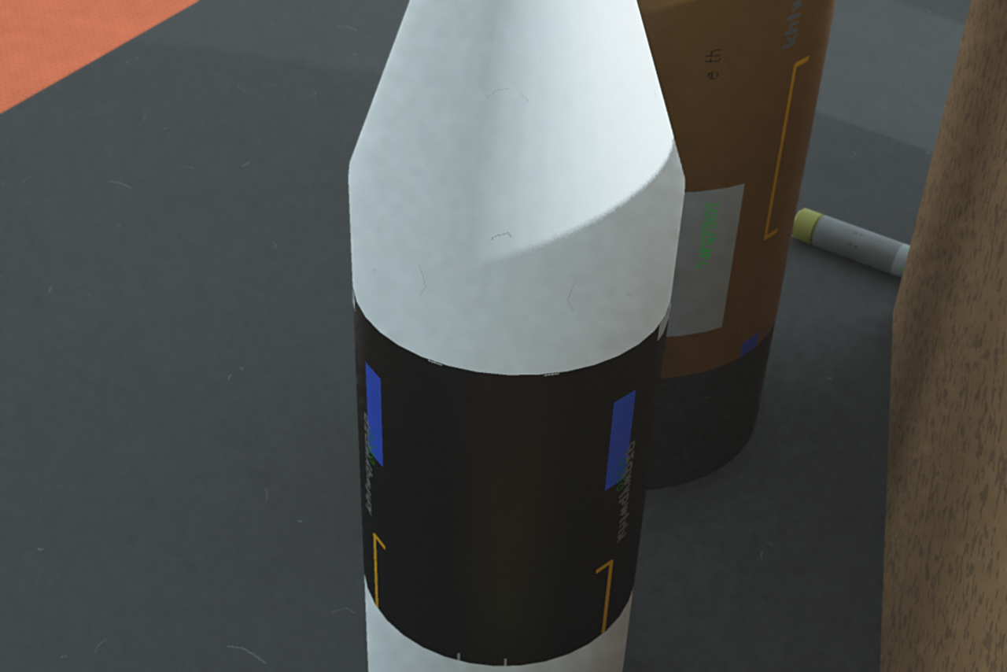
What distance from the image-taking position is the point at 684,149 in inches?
12.22

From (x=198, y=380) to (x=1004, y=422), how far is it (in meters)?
0.26

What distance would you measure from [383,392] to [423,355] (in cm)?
1.7

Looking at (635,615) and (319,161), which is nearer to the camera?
(635,615)

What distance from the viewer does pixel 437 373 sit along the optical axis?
0.23m

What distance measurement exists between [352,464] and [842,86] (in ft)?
1.07

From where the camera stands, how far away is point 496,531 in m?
0.25

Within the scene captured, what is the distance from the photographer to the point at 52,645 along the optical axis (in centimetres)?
32.2

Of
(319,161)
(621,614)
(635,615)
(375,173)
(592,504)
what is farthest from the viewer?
(319,161)

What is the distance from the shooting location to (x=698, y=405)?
360mm

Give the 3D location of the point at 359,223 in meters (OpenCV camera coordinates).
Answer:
(-0.025, -0.019, 0.229)

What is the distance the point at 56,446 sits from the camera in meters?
0.38

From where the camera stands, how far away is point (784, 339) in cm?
43.5

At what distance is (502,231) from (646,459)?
0.232 feet

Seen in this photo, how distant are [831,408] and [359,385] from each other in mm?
200

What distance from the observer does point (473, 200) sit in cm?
21.2

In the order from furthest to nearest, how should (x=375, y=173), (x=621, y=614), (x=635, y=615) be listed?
(x=635, y=615) > (x=621, y=614) > (x=375, y=173)

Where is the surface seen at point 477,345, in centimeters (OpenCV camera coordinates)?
(-0.4, 0.2, 22.4)

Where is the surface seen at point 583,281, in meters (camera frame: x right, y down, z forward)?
(0.013, -0.009, 0.218)

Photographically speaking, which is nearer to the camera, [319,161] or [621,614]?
[621,614]

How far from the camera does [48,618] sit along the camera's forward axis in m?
0.33

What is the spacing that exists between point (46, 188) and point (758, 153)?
0.964ft

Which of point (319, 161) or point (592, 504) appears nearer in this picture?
point (592, 504)
